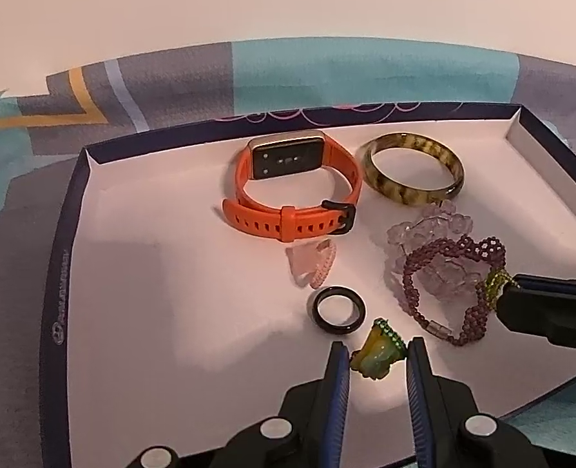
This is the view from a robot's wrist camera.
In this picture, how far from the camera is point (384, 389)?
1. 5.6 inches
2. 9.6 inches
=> 1
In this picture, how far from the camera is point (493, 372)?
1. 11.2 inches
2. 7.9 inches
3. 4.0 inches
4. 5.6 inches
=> 4
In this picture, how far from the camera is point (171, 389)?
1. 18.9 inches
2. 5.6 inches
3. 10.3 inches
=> 2
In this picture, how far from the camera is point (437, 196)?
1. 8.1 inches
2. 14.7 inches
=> 1
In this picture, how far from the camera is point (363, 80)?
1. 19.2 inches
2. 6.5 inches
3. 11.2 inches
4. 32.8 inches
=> 3
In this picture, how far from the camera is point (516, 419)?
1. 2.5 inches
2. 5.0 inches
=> 2
